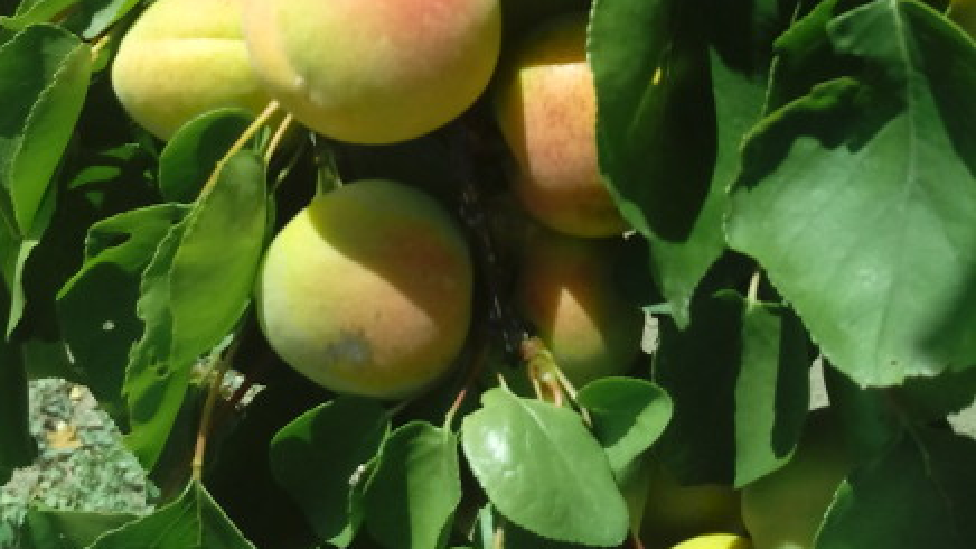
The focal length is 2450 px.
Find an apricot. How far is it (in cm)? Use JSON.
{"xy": [374, 23], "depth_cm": 44.5}
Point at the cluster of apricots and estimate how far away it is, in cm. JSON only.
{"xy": [377, 14], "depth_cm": 44.5}
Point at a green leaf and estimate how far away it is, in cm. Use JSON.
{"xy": [683, 72], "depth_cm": 43.9}
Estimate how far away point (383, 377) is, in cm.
47.3
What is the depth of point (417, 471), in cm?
46.7
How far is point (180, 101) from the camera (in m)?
0.493
